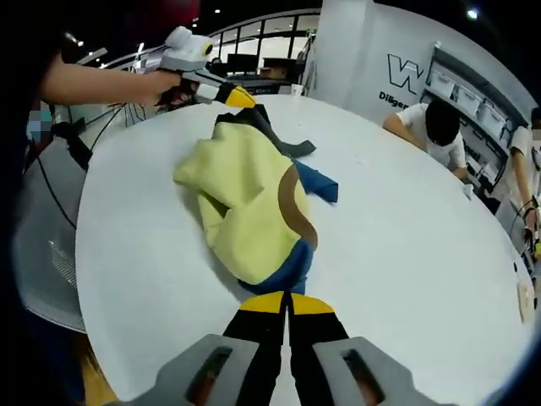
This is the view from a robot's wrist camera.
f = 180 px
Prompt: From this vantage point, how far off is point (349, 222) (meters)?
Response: 0.216m

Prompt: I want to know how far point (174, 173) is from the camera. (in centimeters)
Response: 21.9cm

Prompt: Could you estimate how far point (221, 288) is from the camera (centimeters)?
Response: 14.4cm

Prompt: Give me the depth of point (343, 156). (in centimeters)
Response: 31.2cm

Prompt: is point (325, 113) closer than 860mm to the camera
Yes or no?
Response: yes

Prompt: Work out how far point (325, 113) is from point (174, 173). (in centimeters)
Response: 43.2cm

